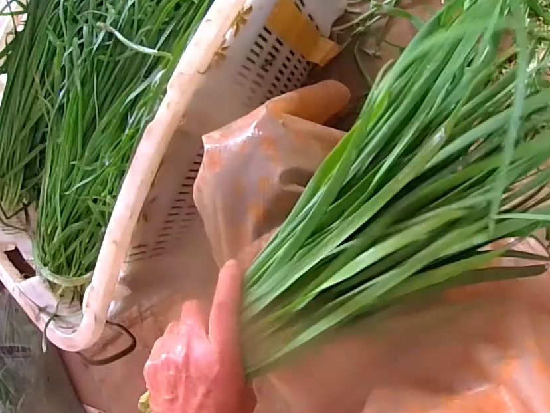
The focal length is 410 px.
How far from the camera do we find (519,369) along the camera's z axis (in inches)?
7.24

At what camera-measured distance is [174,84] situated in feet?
1.284

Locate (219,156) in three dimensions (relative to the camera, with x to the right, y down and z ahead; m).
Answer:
(-0.045, -0.039, 0.318)

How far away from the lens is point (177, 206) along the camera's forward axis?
0.536 m

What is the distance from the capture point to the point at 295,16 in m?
0.527

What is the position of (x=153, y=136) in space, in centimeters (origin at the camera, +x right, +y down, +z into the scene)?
(-12.7, -7.1, 40.0)

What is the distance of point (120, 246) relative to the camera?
16.86 inches

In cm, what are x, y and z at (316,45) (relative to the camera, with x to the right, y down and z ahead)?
(5.7, -26.6, 63.7)

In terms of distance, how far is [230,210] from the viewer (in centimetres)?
31.3

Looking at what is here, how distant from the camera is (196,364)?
261mm

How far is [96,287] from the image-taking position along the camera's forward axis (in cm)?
43.9

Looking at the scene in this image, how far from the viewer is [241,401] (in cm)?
26.8
